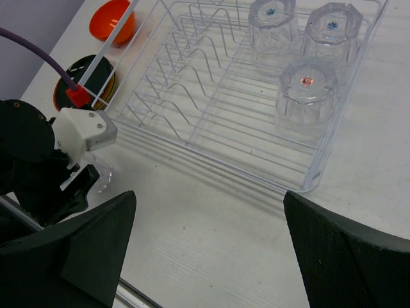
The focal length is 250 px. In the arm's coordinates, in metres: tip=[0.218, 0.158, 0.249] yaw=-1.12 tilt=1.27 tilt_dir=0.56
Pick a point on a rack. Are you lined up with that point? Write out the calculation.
Rack: at (212, 144)
Going straight down, the gripper lands at: (262, 228)
Error right in the picture ≈ -0.075 m
Error up in the picture ≈ 0.139 m
Picture right, in the arm's axes = (cos(yaw), sin(yaw)) = (cos(-1.12), sin(-1.12)) = (0.436, -0.900)
Picture up, in the arm's axes = (-sin(yaw), cos(yaw)) = (0.900, 0.436)
Move = error right × picture right + error up × picture up = -0.075 × (0.436, -0.900) + 0.139 × (0.900, 0.436) = (0.092, 0.128) m
New position = tip + move = (0.218, 0.158) + (0.092, 0.128) = (0.310, 0.286) m
Length of the move = √(0.092² + 0.128²) = 0.158 m
Lined up (within 0.02 m)? 0.158 ≥ 0.02, so no
